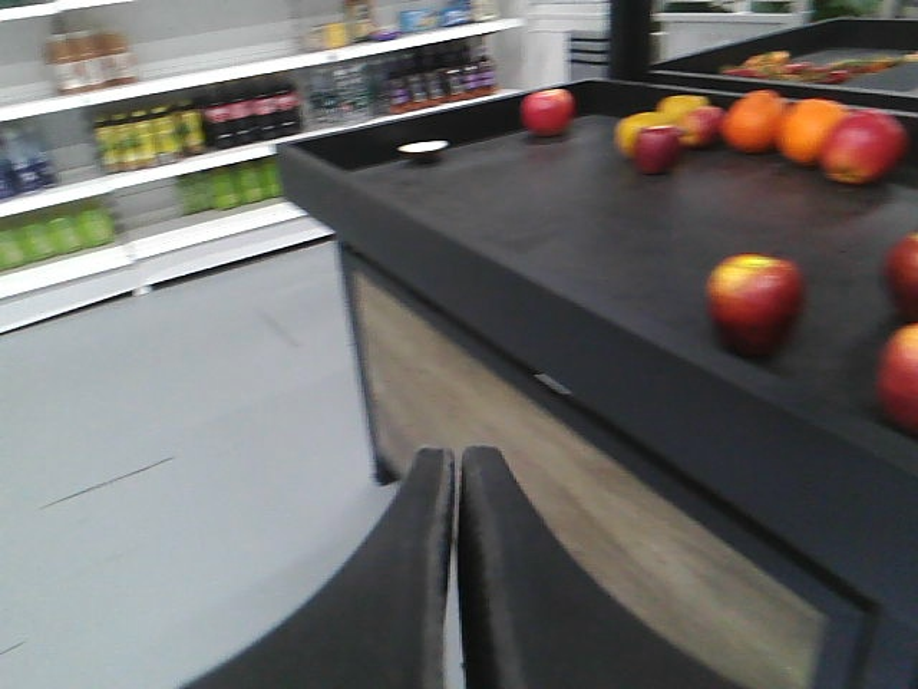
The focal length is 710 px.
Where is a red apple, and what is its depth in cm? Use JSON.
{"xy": [753, 287], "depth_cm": 58.2}
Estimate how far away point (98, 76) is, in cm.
265.2
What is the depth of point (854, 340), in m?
0.62
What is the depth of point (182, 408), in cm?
199.5
